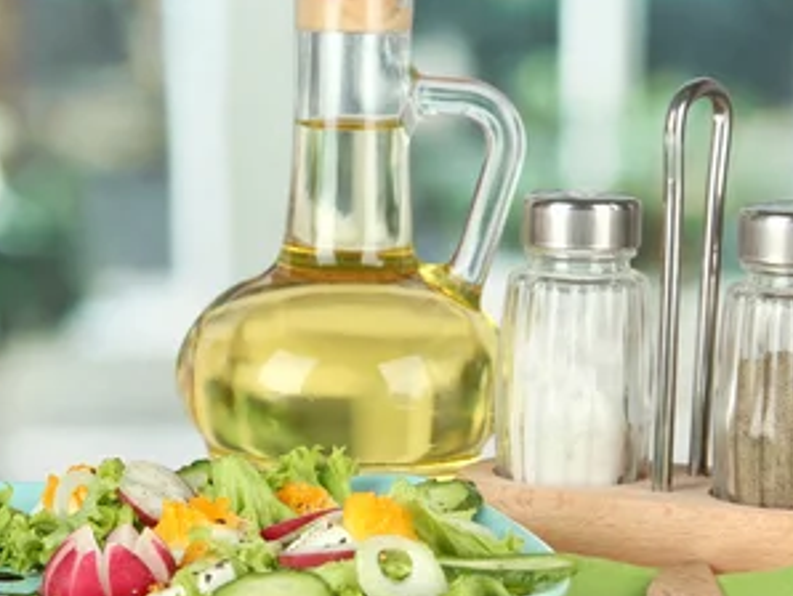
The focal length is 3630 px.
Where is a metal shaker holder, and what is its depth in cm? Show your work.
Location: (685, 493)
Edges: (679, 89), (717, 568)
Apparent size = sqrt((717 - 679)^2 + (568 - 89)^2) = 481 px
Physical size ≈ 14.8 cm
Depth = focal length * physical size / apparent size = 3630 * 14.8 / 481 = 111.7 cm
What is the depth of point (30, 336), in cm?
146.8
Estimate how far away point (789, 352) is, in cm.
110.5
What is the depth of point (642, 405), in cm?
114.9
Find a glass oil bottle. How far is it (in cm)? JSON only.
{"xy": [355, 232], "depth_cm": 116.0}
